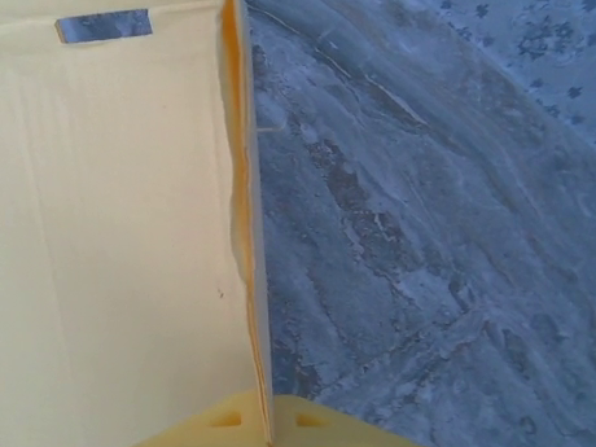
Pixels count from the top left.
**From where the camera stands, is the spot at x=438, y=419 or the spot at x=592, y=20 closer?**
the spot at x=438, y=419

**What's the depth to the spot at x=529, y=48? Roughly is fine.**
approx. 48cm

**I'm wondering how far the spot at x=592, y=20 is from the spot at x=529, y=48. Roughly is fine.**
approx. 6cm

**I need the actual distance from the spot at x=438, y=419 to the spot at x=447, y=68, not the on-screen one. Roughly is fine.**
approx. 30cm

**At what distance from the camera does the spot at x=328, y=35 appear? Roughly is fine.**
approx. 42cm

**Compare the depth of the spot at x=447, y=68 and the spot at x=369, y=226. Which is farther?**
the spot at x=447, y=68

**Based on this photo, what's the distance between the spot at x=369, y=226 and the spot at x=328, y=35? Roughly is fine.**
approx. 16cm

